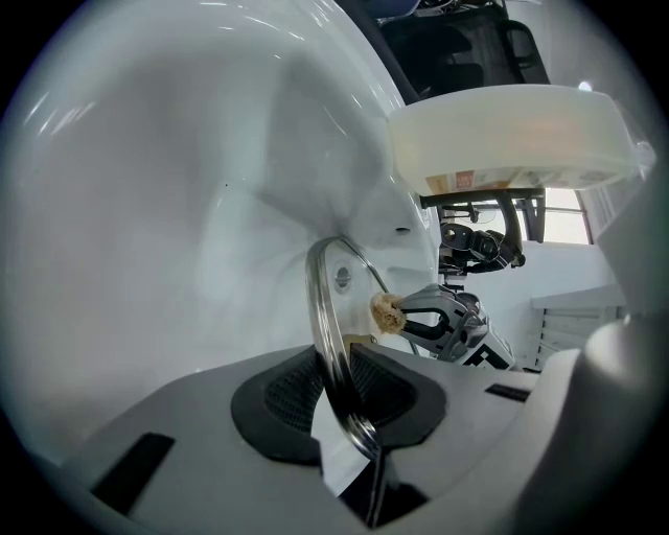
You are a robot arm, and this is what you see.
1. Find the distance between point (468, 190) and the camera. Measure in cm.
Point (468, 190) sits about 12.7cm away.
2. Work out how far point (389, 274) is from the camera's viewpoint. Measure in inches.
It's roughly 13.9in from the lens.
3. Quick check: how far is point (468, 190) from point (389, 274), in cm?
That's roughly 24.7cm.
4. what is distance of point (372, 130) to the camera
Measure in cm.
I'd estimate 9.6cm.
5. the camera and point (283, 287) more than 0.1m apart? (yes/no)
Yes
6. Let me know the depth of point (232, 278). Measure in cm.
12.2cm, roughly.
